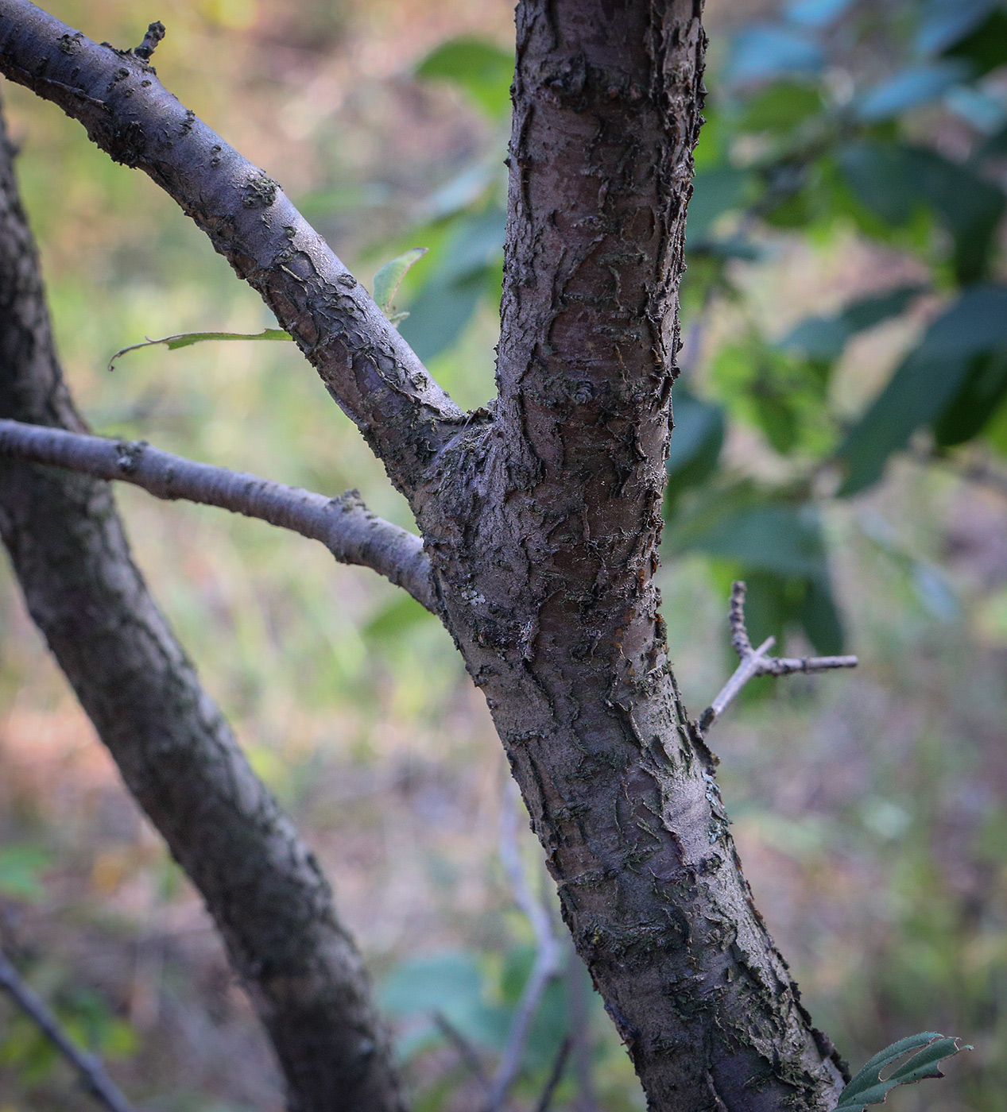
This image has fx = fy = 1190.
What's the depth to the green leaf seen at [203, 337]?
1) 0.278 m 2) 0.636 m 3) 0.184 m 4) 0.421 m
-> 4) 0.421 m
In the real world, how long is the green leaf seen at [203, 337]?
1) 0.018 m 2) 0.034 m 3) 0.065 m 4) 0.009 m
-> 3) 0.065 m
